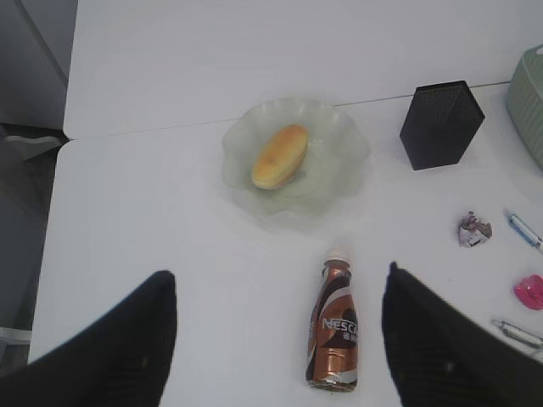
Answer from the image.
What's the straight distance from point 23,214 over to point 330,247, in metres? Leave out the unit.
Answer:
1.154
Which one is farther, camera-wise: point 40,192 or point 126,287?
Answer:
point 40,192
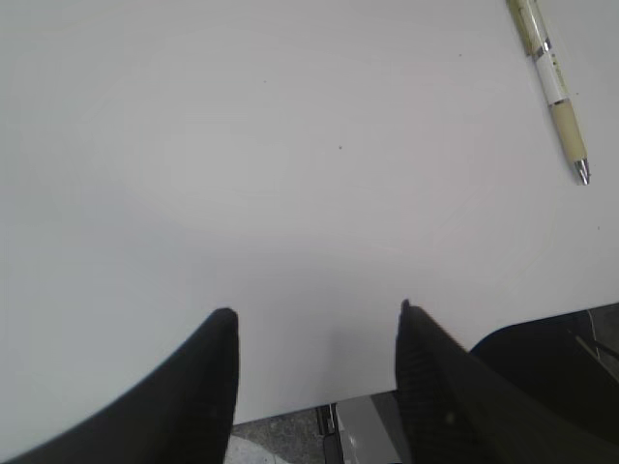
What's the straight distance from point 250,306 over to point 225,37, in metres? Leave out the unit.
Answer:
0.170
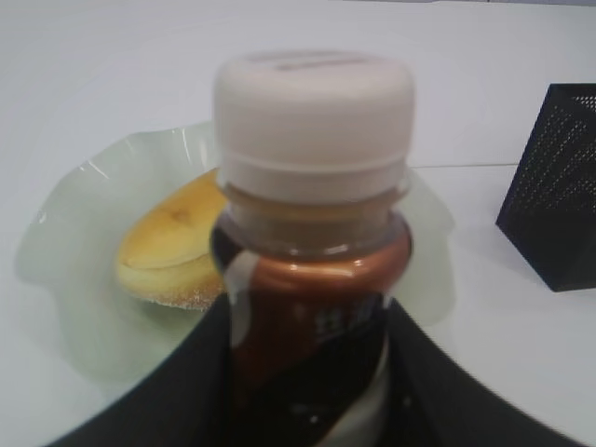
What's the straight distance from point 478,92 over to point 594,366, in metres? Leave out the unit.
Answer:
0.376
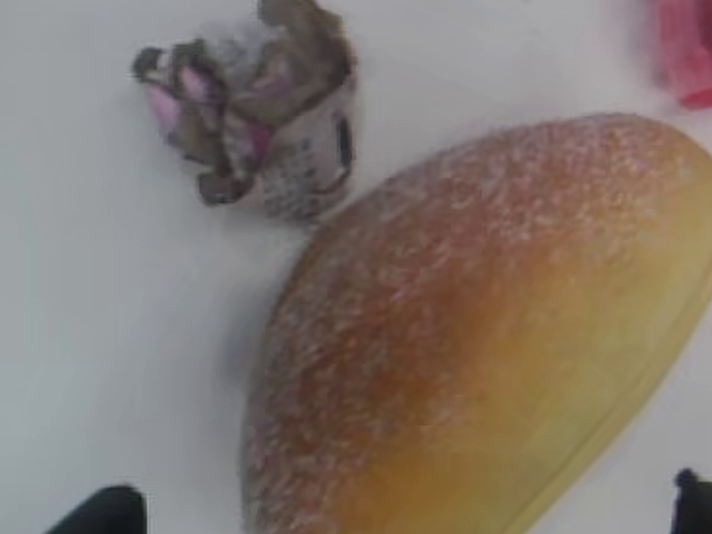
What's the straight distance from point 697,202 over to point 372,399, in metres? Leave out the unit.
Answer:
0.063
